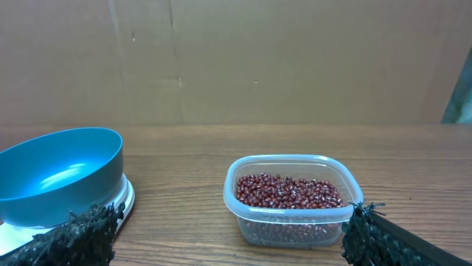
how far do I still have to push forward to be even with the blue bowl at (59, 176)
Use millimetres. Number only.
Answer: 232
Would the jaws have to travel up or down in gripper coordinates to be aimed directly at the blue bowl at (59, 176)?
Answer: down
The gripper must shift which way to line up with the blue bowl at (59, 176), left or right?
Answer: left
